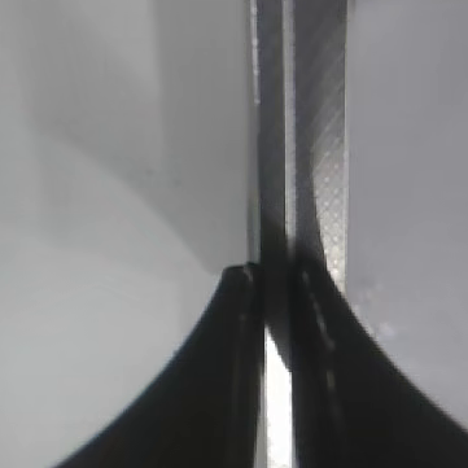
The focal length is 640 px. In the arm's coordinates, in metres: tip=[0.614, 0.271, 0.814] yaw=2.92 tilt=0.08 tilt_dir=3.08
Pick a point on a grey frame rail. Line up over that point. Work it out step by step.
Grey frame rail: at (304, 49)
Going straight down, the gripper lands at: (275, 312)
Offset right in the image ≈ 0.003 m
Offset up in the image ≈ 0.053 m
Image right, in the arm's axes = (cos(yaw), sin(yaw)) = (cos(2.92), sin(2.92)) = (-0.976, 0.220)
Image up, in the arm's axes = (-sin(yaw), cos(yaw)) = (-0.220, -0.976)
Move = offset right × image right + offset up × image up = 0.003 × (-0.976, 0.220) + 0.053 × (-0.220, -0.976) = (-0.015, -0.051) m
New position = tip + move = (0.614, 0.271) + (-0.015, -0.051) = (0.599, 0.220) m
Length of the move = √((-0.015)² + (-0.051)²) = 0.053 m
Lined up before the move (within 0.02 m)? 0.053 ≥ 0.02, so no
